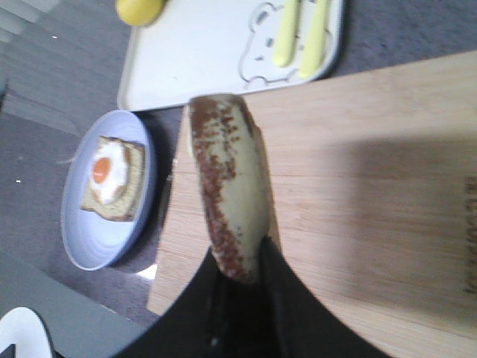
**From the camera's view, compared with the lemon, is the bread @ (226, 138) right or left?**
Right

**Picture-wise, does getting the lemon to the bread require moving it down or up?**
Down

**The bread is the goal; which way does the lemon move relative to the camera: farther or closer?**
Closer

